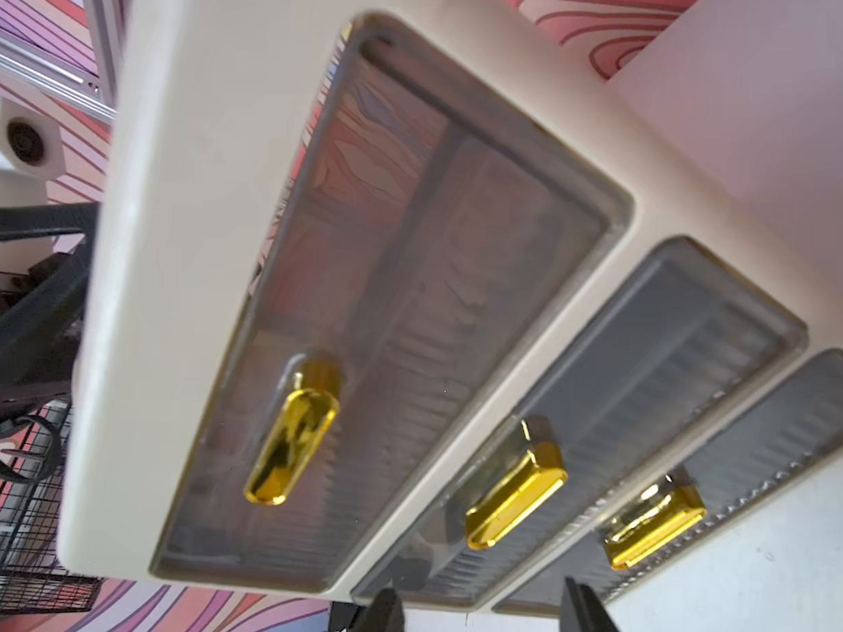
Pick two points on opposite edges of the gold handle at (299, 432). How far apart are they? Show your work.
Physical size ≈ 1.4 cm
Edge pixels: (273, 423), (322, 441)
Apparent size = √((322 − 273)² + (441 − 423)²) = 52 px
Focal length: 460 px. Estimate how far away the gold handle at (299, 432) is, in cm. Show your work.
Distance from the camera = focal length × physical size / apparent size = 460 × 1.4 / 52 = 12.4 cm
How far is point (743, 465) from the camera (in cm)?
17.6
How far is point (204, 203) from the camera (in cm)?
8.3
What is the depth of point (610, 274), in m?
0.108
